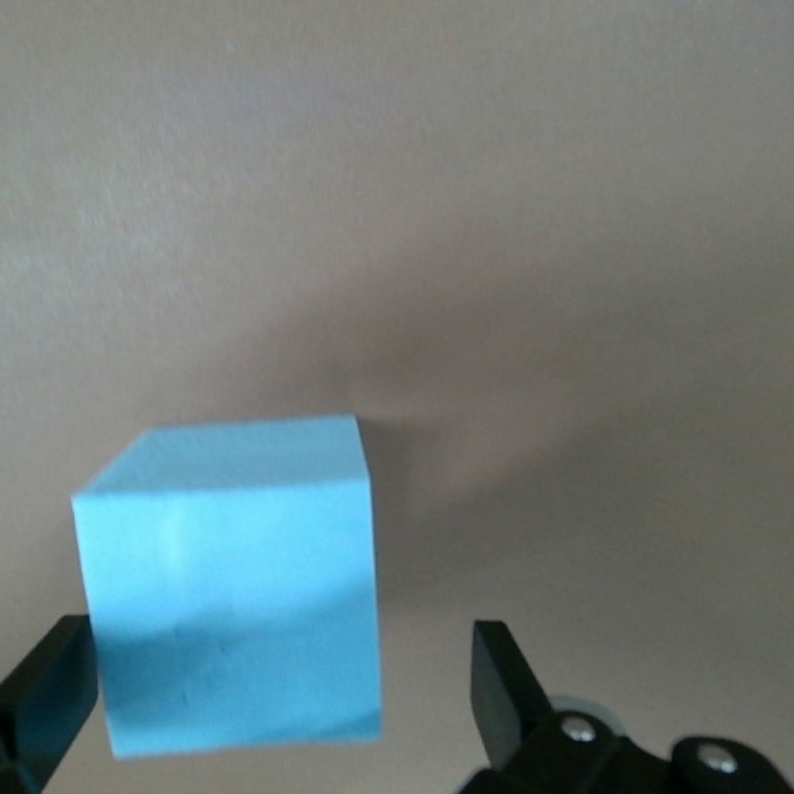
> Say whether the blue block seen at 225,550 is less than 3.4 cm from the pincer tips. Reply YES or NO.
NO
